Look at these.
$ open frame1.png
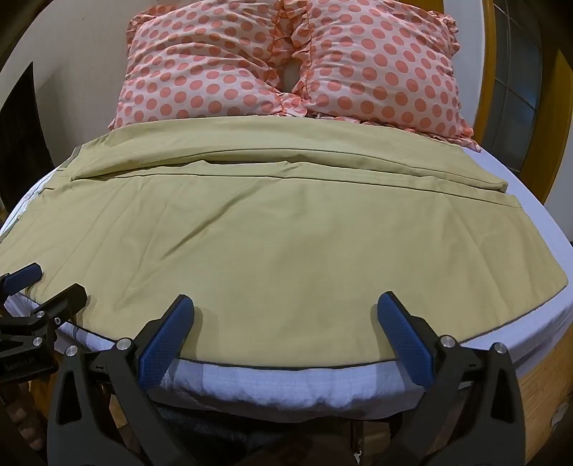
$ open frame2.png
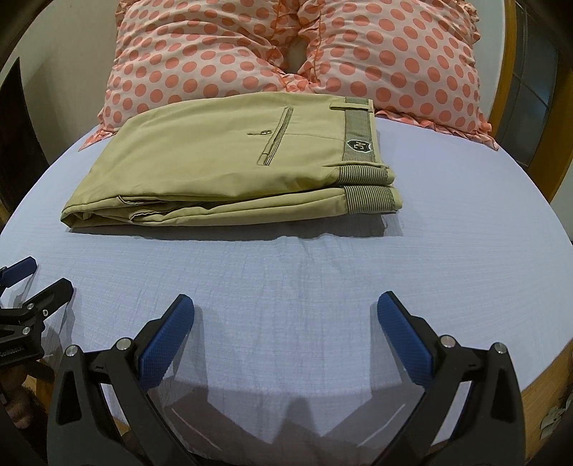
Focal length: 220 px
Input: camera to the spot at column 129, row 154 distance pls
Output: It's 0.190 meters away.
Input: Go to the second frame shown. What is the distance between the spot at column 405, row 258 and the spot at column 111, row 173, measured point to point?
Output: They're about 0.280 meters apart.
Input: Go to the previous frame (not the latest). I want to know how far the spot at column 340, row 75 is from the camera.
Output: Around 0.336 meters.
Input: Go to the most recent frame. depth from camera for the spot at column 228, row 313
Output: I'd estimate 0.110 meters.
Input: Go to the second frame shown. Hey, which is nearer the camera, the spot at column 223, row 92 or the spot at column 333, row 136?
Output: The spot at column 333, row 136 is nearer.
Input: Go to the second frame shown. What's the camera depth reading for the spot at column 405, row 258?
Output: 0.131 meters or so.
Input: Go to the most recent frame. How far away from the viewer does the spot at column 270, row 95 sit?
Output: It's about 0.240 meters away.
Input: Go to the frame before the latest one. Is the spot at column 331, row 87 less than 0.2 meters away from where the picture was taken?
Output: no
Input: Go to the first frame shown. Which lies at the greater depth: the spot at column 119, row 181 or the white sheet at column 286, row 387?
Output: The spot at column 119, row 181 is the more distant one.
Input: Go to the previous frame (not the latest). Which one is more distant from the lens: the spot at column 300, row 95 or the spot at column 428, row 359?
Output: The spot at column 300, row 95 lies farther out.
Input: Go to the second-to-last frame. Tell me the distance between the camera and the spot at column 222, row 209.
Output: I'd say 0.173 meters.
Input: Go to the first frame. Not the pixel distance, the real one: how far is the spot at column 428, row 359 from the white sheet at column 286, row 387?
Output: The distance is about 0.061 meters.
